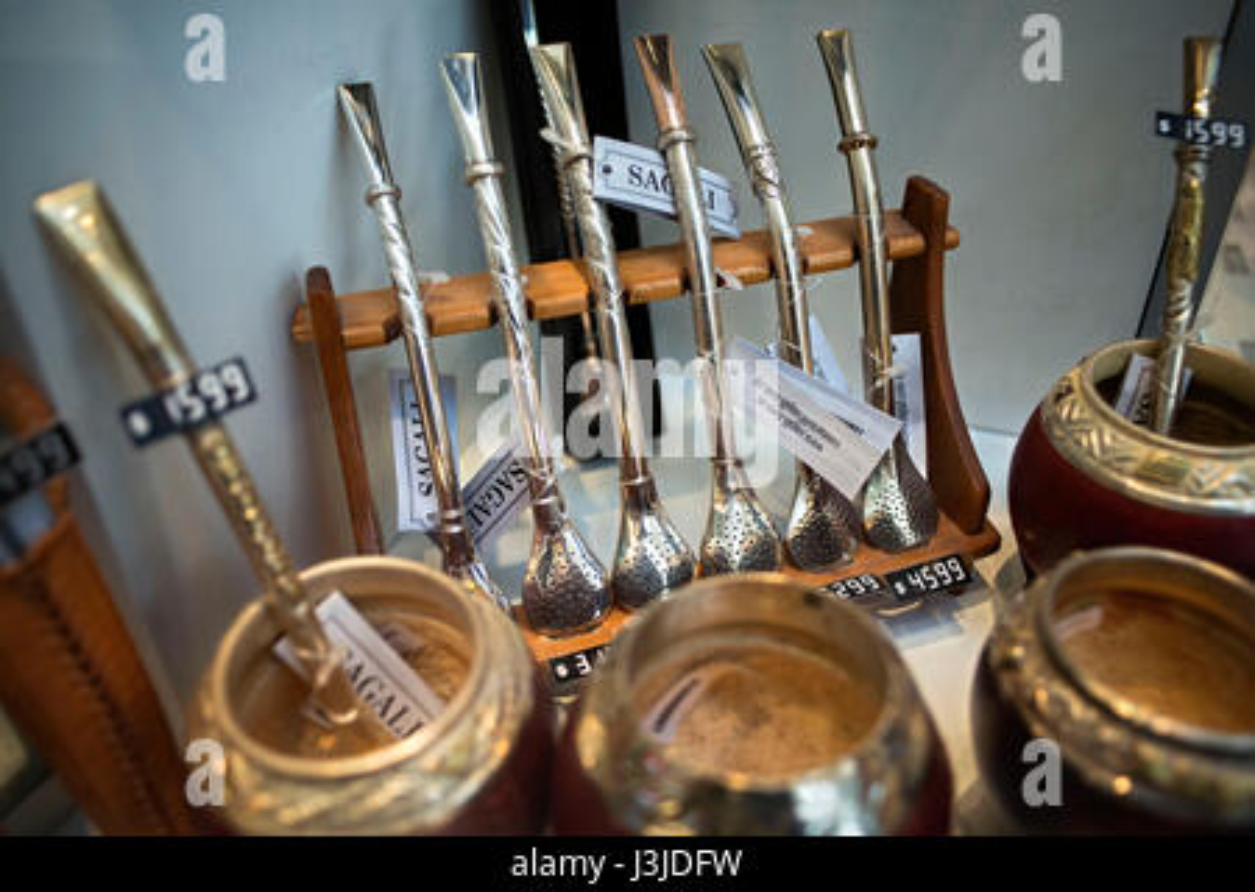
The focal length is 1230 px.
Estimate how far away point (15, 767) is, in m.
0.264
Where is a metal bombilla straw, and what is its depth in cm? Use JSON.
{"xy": [559, 539], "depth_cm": 36.7}
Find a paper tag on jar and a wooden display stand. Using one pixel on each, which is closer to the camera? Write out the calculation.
Paper tag on jar: at (372, 667), depth ≈ 27.5 cm
Wooden display stand: at (667, 282), depth ≈ 35.9 cm
Depths: 27.5 < 35.9
Answer: paper tag on jar
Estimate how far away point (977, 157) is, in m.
0.425
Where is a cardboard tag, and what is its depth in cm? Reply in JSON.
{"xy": [810, 416], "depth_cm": 36.7}
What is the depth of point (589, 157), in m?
0.347
